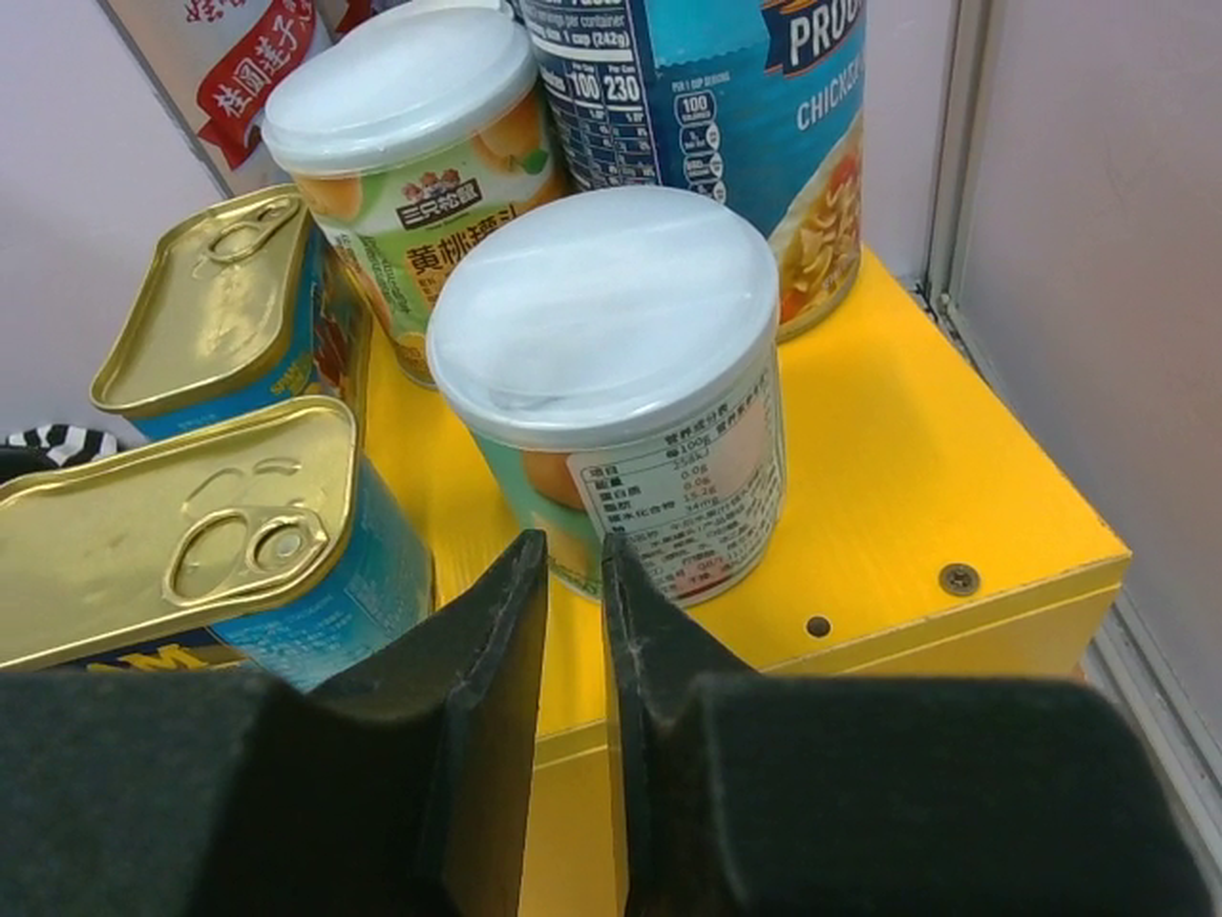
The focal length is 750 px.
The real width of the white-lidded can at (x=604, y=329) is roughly 6.2 cm.
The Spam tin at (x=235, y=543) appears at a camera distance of 14.9 cm.
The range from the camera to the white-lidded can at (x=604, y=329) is 13.1 cm.
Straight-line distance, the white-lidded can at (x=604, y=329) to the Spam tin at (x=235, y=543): 8.6 cm.
